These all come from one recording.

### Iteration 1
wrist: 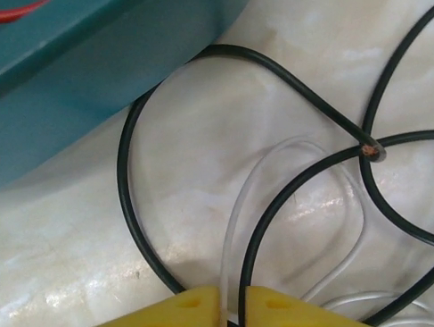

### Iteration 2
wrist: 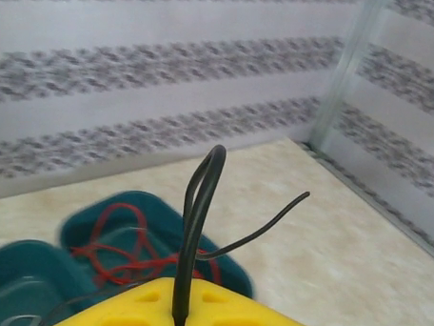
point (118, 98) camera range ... 583 millimeters.
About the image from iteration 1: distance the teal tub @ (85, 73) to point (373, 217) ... 93 millimeters.
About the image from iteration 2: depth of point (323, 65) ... 800 millimeters.
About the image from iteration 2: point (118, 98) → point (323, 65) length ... 444 millimeters.
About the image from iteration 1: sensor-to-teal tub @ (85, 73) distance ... 63 millimeters.
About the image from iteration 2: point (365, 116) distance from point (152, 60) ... 480 millimeters.
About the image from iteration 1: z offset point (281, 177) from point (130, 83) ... 26 millimeters.
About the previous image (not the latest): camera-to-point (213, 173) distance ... 112 millimeters.
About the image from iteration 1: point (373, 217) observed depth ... 109 millimeters.
